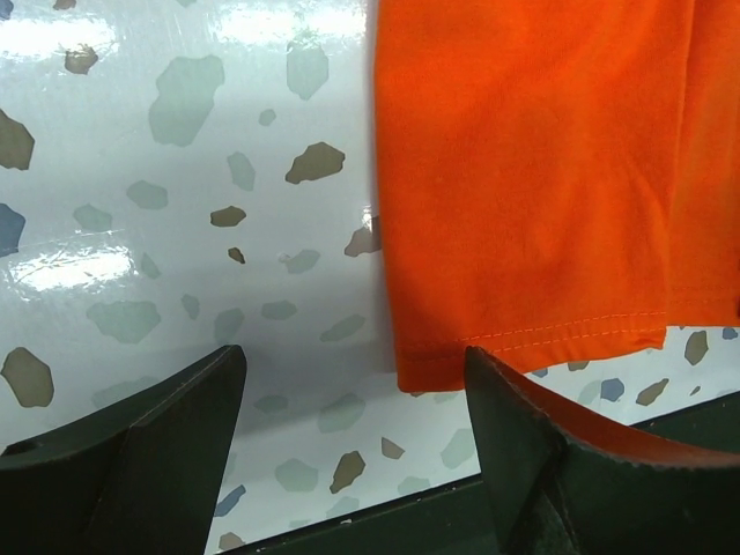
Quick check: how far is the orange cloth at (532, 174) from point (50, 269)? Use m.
0.15 meters.

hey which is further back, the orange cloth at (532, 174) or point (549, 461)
The orange cloth at (532, 174).

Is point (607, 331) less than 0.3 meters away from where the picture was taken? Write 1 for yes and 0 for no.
1

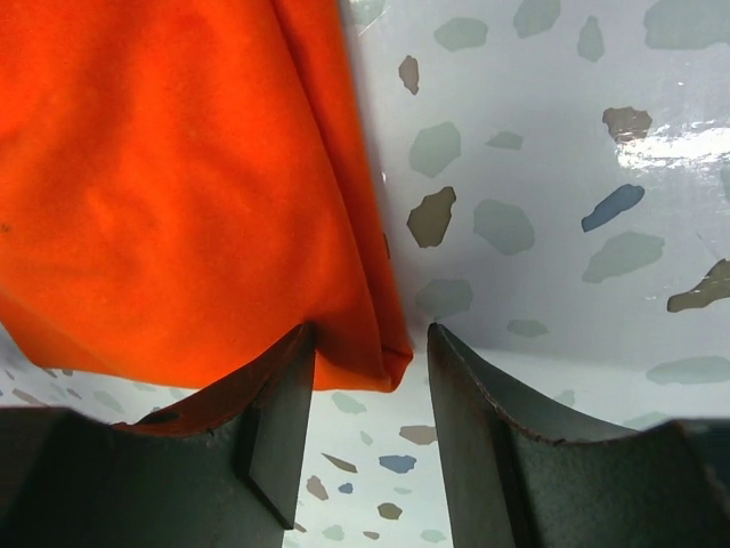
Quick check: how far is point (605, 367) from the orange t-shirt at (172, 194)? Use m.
0.14 meters.

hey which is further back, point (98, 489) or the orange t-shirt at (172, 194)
The orange t-shirt at (172, 194).

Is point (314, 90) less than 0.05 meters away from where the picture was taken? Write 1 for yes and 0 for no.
0

